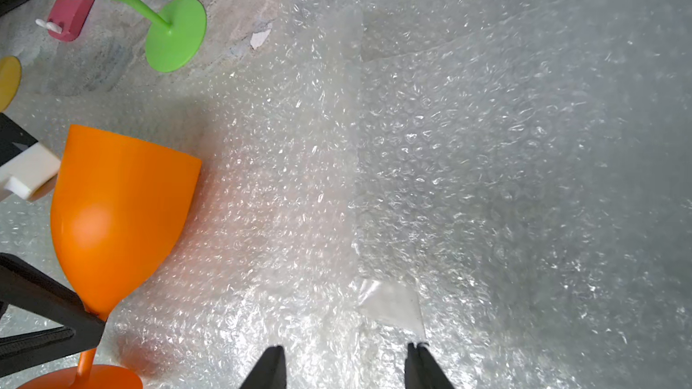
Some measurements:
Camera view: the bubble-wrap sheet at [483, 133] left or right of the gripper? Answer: Right
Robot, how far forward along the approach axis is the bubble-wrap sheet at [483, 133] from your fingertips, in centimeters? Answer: Approximately 11.8 centimeters
